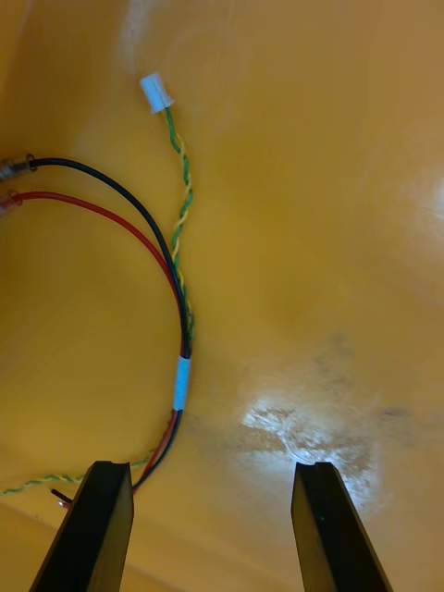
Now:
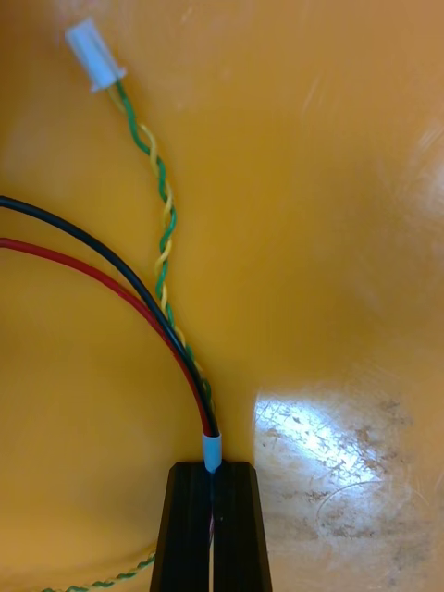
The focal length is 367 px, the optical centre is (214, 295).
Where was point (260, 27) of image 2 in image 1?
[253, 79]
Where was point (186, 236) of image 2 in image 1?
[200, 209]
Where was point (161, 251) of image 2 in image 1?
[179, 217]
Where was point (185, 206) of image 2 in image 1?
[201, 188]
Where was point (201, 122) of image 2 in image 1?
[214, 134]
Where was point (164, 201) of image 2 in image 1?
[185, 184]
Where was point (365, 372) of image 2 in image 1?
[320, 313]
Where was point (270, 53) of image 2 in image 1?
[259, 94]
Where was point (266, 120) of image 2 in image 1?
[256, 135]
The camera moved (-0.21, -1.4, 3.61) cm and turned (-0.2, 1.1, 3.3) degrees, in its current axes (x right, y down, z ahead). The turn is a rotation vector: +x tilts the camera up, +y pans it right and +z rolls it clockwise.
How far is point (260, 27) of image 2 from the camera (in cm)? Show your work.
In image 1: (253, 79)
Lens distortion: too large to triangulate
Depth by eye ~ 5.7 cm
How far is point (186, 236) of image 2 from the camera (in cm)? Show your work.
In image 1: (200, 209)
Lens distortion: small
Corrected for the turn = (200, 209) rotated by (0.2, -1.1, -3.3) degrees = (188, 209)
Disparity in y = 209 - 236 = -27 px
Pixels from centre = 209 - 295 = -86 px
Depth = (focal length * move down - pixels from centre * move ahead) / disparity = (367 * (-1.4) - (-86) * 3.61) / (-27) = (-513.8 - (-310.46)) / (-27) = -203.34 / (-27) = 7.5 cm
